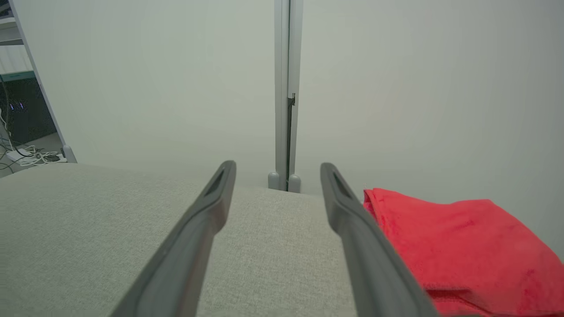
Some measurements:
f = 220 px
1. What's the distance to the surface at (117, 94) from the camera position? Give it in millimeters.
~761 mm
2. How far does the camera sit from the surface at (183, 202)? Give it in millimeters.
~380 mm
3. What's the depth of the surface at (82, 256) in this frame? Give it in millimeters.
~264 mm
